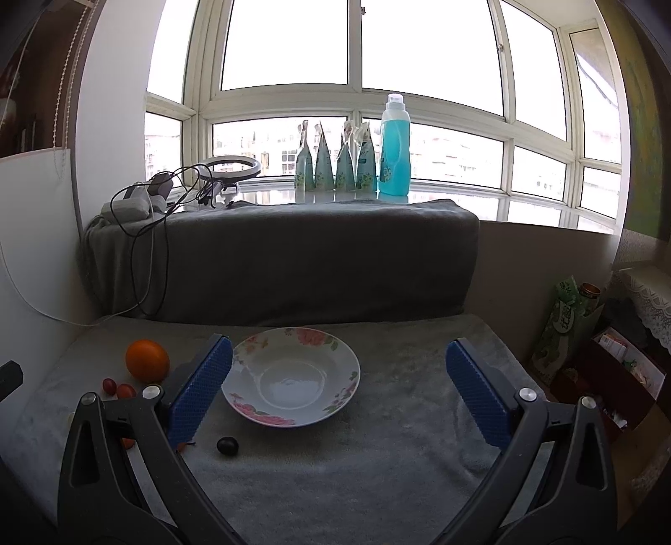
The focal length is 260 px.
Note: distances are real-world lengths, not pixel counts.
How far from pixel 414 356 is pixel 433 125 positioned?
114.8cm

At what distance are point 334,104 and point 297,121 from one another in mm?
186

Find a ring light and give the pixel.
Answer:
(231, 170)

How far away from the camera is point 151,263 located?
0.391 metres

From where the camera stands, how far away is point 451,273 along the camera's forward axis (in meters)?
0.450

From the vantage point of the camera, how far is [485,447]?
19.9 centimetres

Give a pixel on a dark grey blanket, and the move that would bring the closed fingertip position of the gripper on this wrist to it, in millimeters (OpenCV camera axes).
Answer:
[294,260], offset (-71, -43, 295)

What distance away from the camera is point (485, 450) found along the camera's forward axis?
196 mm

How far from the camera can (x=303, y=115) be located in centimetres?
101.2

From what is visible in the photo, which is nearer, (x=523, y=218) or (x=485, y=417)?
(x=485, y=417)

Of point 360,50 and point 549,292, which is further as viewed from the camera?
point 360,50

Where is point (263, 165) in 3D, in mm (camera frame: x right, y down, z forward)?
(-333, -452, 1090)

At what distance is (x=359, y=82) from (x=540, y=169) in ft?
4.071

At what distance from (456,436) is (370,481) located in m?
0.112

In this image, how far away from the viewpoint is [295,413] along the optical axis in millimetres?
261

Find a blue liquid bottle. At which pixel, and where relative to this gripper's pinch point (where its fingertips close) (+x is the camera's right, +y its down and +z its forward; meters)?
[394,147], offset (0.163, -0.368, 0.537)

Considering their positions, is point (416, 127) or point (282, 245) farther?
point (416, 127)

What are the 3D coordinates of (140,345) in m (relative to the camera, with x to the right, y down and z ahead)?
(-0.285, 0.118, 0.282)

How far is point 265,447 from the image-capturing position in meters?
0.223

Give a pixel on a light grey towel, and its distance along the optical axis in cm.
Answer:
(399,440), 23.2 cm

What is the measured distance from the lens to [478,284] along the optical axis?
492 mm
